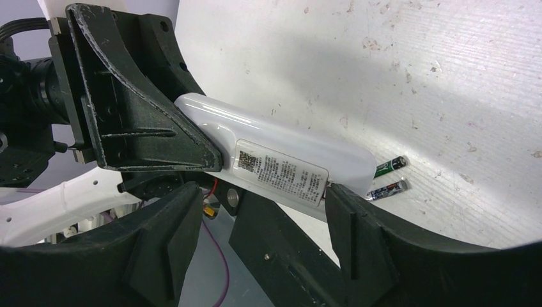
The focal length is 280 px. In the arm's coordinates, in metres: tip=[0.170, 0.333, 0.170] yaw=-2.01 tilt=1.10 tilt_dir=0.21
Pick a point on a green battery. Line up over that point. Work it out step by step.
Green battery: pixel (394, 164)
Going straight down, the gripper lands at: (279, 184)
Error right in the image: about -0.002 m
Error up in the image: about -0.001 m
Image right, in the arm's axes = (cos(yaw), sin(yaw)) = (cos(-2.01), sin(-2.01)) = (-0.425, -0.905)
Image up, in the arm's axes = (-sin(yaw), cos(yaw)) = (0.905, -0.425)
Move = error right * image right + error up * image up = -0.002 * (-0.425, -0.905) + (-0.001) * (0.905, -0.425) = (0.000, 0.002) m
Goal = tip + move = (0.170, 0.333) + (0.000, 0.002) = (0.170, 0.335) m
Distance to move = sqrt(0.000^2 + 0.002^2) = 0.002 m
Lined up already (within 0.02 m)? 0.002 < 0.02, so yes
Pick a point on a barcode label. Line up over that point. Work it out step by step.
Barcode label: pixel (283, 174)
Going straight down, the gripper lands at: (279, 184)
Error right in the image: about 0.002 m
Error up in the image: about 0.005 m
Image right, in the arm's axes = (cos(yaw), sin(yaw)) = (cos(-2.01), sin(-2.01)) = (-0.425, -0.905)
Image up, in the arm's axes = (-sin(yaw), cos(yaw)) = (0.905, -0.425)
Move = error right * image right + error up * image up = 0.002 * (-0.425, -0.905) + 0.005 * (0.905, -0.425) = (0.004, -0.004) m
Goal = tip + move = (0.170, 0.333) + (0.004, -0.004) = (0.174, 0.329) m
Distance to move = sqrt(0.004^2 + (-0.004)^2) = 0.006 m
Lined up already (within 0.02 m)? 0.006 < 0.02, so yes
